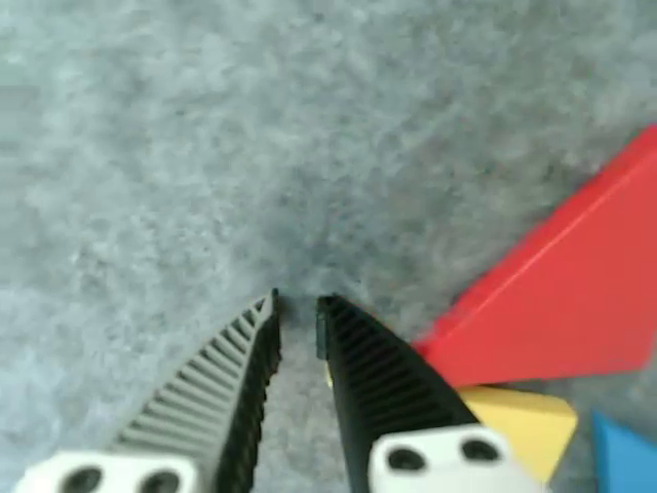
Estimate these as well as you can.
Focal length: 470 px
distance camera point (169, 165)
Answer:
10.2 centimetres
distance camera point (320, 218)
Answer:
10.6 centimetres
distance camera point (417, 166)
Answer:
10.4 centimetres
distance camera point (17, 79)
Answer:
9.4 centimetres
distance camera point (144, 375)
Answer:
12.0 centimetres
distance camera point (390, 97)
Answer:
9.8 centimetres
